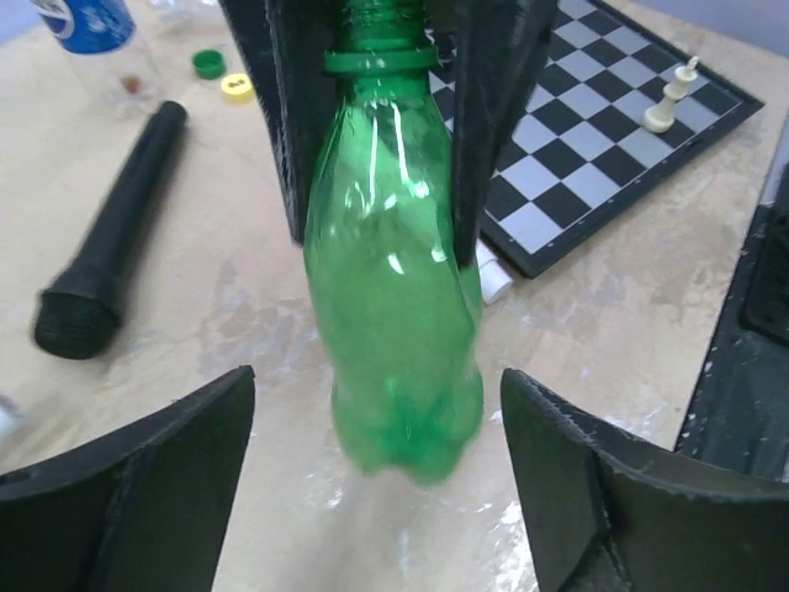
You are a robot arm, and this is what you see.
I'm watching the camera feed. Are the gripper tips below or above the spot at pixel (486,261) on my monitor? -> below
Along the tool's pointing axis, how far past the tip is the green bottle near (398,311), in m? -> 0.007 m
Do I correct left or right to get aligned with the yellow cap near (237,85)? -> left
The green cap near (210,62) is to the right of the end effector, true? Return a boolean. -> false
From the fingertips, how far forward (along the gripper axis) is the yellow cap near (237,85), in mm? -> 371 mm
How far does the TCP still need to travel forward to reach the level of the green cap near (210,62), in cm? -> 40.5 cm
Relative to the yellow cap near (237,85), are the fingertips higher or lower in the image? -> lower
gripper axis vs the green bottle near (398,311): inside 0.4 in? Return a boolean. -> false
